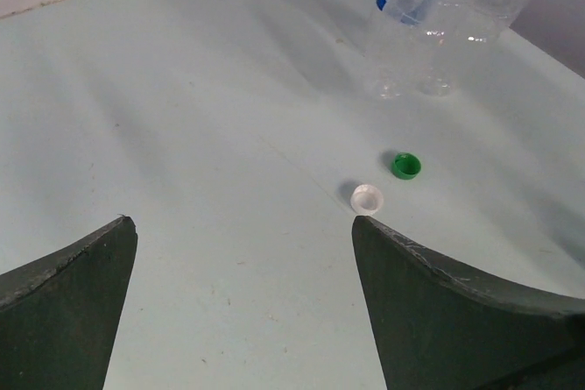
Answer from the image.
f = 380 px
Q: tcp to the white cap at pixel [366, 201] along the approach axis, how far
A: 15.2 centimetres
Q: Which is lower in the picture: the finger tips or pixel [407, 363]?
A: Pixel [407, 363]
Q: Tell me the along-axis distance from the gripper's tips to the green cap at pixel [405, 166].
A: 19.7 centimetres
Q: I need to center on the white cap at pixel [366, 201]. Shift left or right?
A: Right
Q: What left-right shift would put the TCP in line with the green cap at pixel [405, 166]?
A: Right by 18.1 centimetres
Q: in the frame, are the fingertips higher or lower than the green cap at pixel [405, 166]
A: Lower
